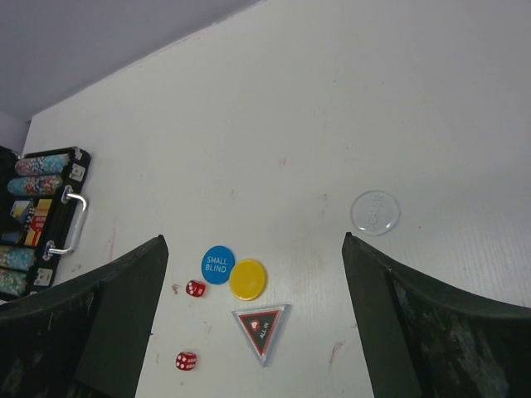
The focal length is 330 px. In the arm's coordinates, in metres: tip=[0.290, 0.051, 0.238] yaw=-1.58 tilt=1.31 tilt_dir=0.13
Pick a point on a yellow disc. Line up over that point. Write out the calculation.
Yellow disc: pixel (247, 279)
Where the gripper would land: (364, 294)
Gap right in the picture ≈ -0.136 m
Gap up in the picture ≈ 0.027 m
Picture right, in the arm's axes = (cos(yaw), sin(yaw)) = (cos(-1.58), sin(-1.58)) = (-0.009, -1.000)
Picture up, in the arm's axes = (-sin(yaw), cos(yaw)) = (1.000, -0.009)
Move = gap right * picture right + gap up * picture up = -0.136 * (-0.009, -1.000) + 0.027 * (1.000, -0.009) = (0.028, 0.136) m
New position = tip + move = (0.290, 0.051) + (0.028, 0.136) = (0.318, 0.187) m
Length of the move = sqrt(0.028^2 + 0.136^2) = 0.139 m
Lined up before moving (within 0.02 m)? 0.139 >= 0.02, so no
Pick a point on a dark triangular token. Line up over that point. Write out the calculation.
Dark triangular token: pixel (260, 323)
Where the gripper would land: (364, 294)
Gap right in the picture ≈ -0.117 m
Gap up in the picture ≈ -0.024 m
Picture right, in the arm's axes = (cos(yaw), sin(yaw)) = (cos(-1.58), sin(-1.58)) = (-0.009, -1.000)
Picture up, in the arm's axes = (-sin(yaw), cos(yaw)) = (1.000, -0.009)
Move = gap right * picture right + gap up * picture up = -0.117 * (-0.009, -1.000) + (-0.024) * (1.000, -0.009) = (-0.023, 0.117) m
New position = tip + move = (0.290, 0.051) + (-0.023, 0.117) = (0.267, 0.168) m
Length of the move = sqrt((-0.023)^2 + 0.117^2) = 0.119 m
Lined up before moving (within 0.02 m)? 0.119 >= 0.02, so no
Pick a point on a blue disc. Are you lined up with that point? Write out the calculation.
Blue disc: pixel (218, 260)
Where the gripper would land: (364, 294)
Gap right in the picture ≈ -0.180 m
Gap up in the picture ≈ 0.055 m
Picture right, in the arm's axes = (cos(yaw), sin(yaw)) = (cos(-1.58), sin(-1.58)) = (-0.009, -1.000)
Picture up, in the arm's axes = (-sin(yaw), cos(yaw)) = (1.000, -0.009)
Move = gap right * picture right + gap up * picture up = -0.180 * (-0.009, -1.000) + 0.055 * (1.000, -0.009) = (0.057, 0.180) m
New position = tip + move = (0.290, 0.051) + (0.057, 0.180) = (0.347, 0.231) m
Length of the move = sqrt(0.057^2 + 0.180^2) = 0.189 m
Lined up (within 0.02 m)? 0.189 >= 0.02, so no
